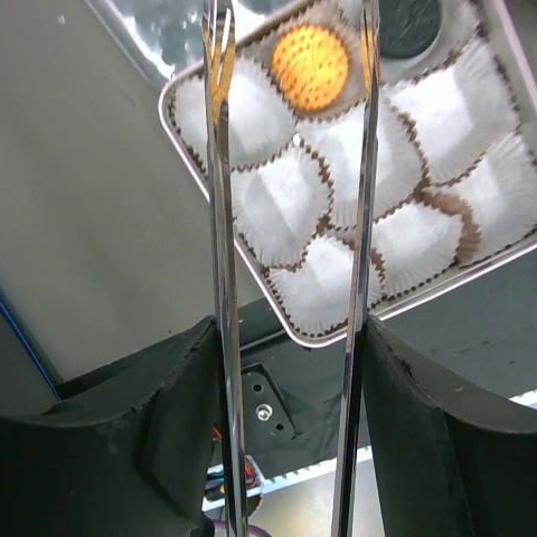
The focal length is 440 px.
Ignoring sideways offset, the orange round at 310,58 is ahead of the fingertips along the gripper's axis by 18.1 centimeters.
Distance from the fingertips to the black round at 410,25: 20.2 centimeters.
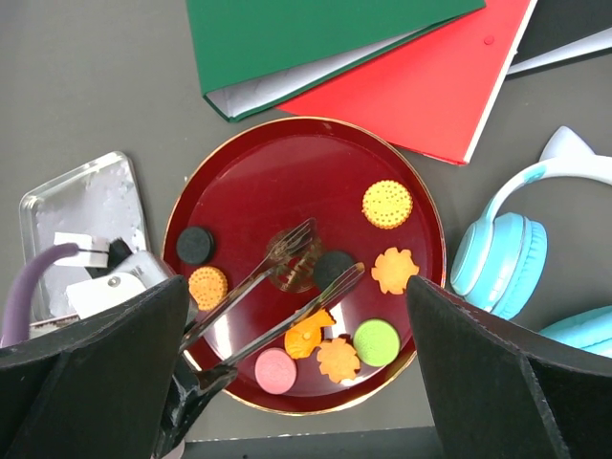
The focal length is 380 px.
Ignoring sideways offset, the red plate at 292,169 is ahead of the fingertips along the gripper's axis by 24.0 centimeters.
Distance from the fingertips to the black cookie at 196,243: 29.6 centimeters.
